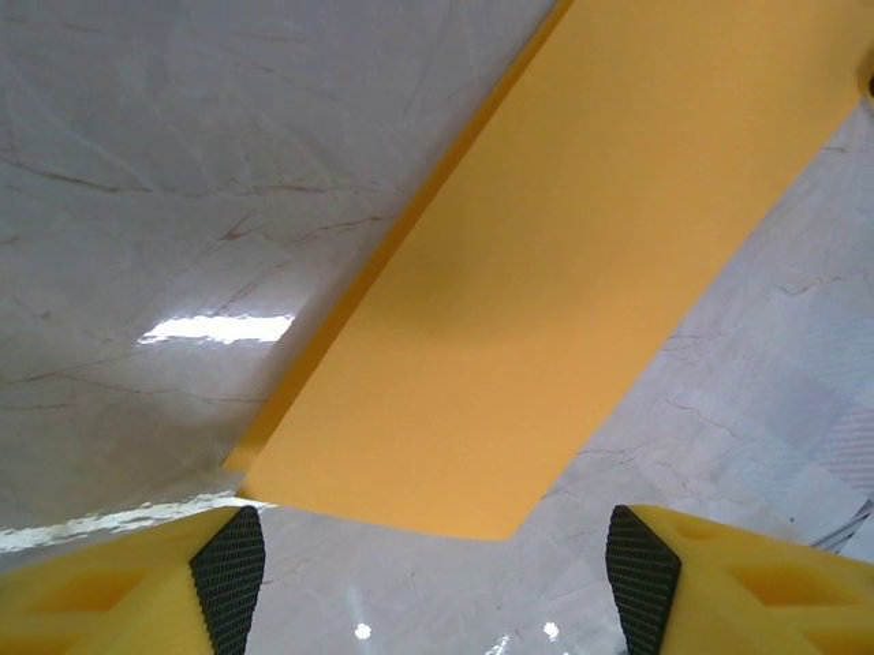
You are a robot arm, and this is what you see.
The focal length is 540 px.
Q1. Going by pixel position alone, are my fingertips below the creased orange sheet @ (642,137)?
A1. yes

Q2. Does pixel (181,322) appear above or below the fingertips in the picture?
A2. above

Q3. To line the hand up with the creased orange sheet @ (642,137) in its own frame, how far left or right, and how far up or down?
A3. right by 4.3 cm and up by 6.0 cm

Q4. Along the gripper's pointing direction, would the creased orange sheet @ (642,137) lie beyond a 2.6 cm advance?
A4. yes

